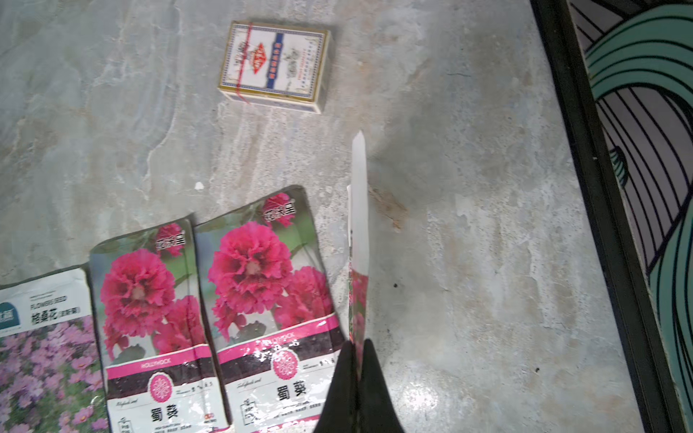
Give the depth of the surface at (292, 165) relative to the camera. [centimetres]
Looks like 21.6 cm.

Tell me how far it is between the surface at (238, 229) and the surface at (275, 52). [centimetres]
14.5 cm or so.

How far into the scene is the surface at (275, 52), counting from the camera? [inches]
The depth is 8.1 in.

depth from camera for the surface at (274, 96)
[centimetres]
The depth is 20.4 cm.

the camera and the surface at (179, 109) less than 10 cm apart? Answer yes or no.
no

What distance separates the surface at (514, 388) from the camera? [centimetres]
18.6 cm from the camera.

